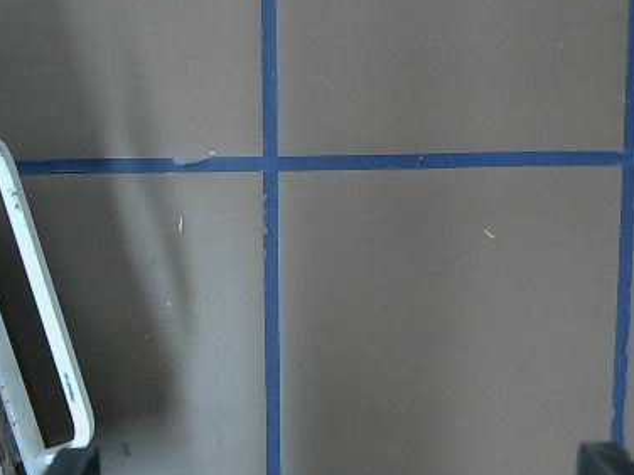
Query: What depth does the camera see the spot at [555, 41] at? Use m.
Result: 0.520 metres
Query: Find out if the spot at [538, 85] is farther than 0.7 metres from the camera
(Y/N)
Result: N
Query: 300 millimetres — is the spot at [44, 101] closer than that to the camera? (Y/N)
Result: N
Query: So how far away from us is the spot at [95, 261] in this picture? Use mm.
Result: 512 millimetres
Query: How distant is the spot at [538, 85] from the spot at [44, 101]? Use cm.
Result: 31.8 centimetres
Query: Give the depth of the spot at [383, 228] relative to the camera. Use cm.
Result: 52.2 centimetres
